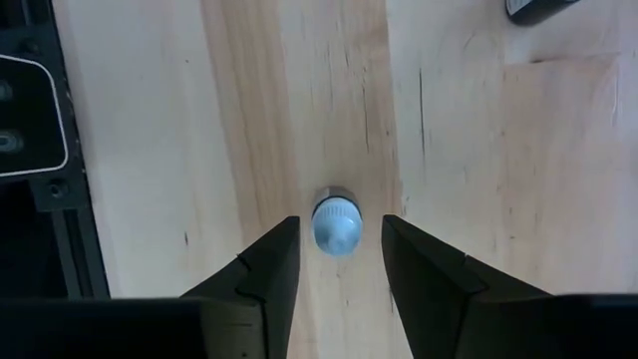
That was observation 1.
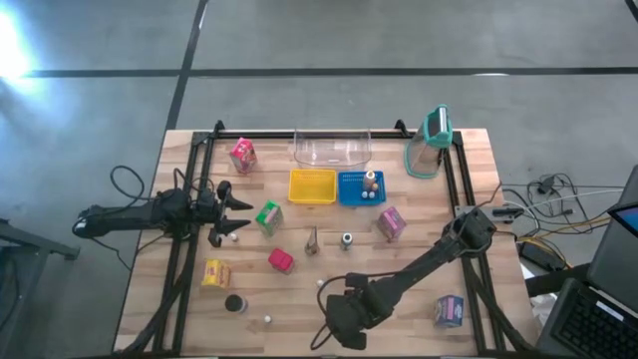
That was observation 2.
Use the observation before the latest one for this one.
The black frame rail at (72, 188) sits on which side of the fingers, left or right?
left

